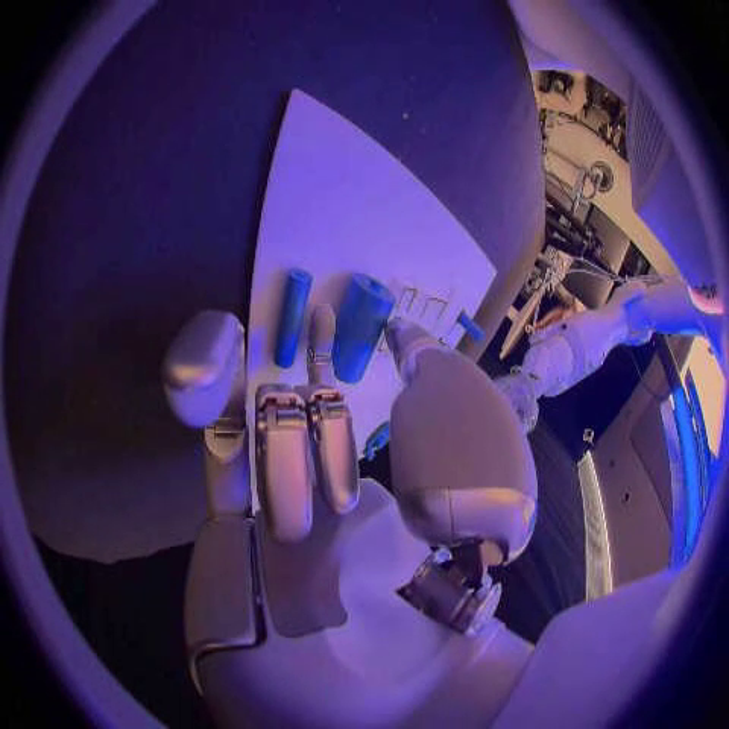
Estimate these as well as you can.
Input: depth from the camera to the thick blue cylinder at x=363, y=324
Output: Approx. 12.9 cm
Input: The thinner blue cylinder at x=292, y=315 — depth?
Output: Approx. 10.6 cm
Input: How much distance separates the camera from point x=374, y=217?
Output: Approx. 12.1 cm
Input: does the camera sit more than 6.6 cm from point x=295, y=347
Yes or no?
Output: Yes
